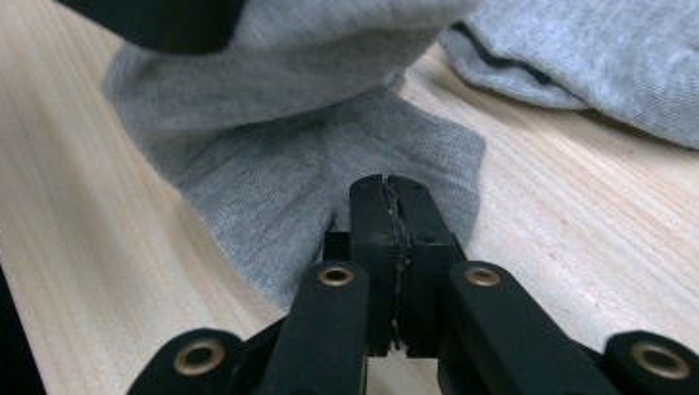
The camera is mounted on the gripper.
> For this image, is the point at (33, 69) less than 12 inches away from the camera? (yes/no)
yes
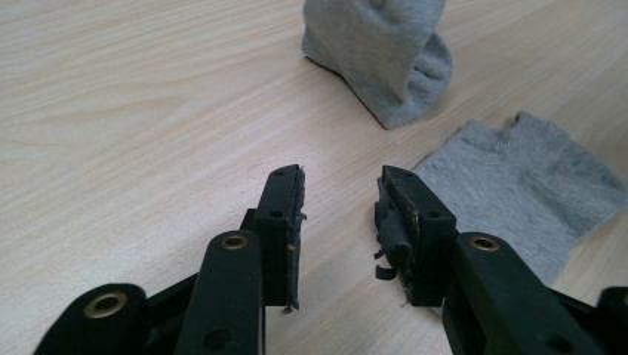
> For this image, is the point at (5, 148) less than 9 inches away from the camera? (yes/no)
yes
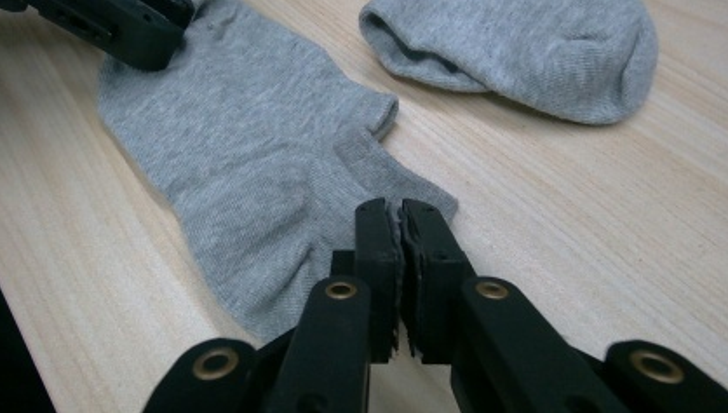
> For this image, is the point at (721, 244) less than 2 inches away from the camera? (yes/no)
no
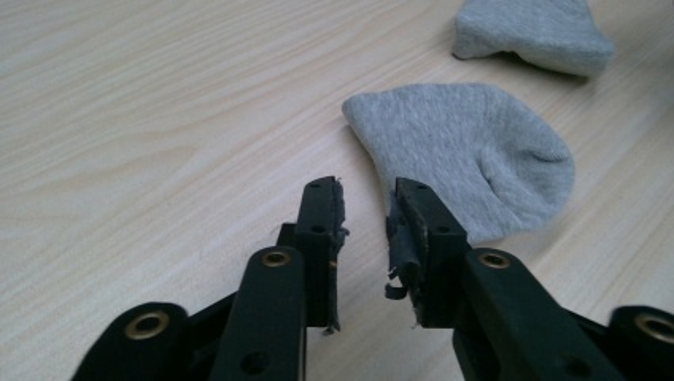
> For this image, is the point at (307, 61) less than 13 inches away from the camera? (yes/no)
yes
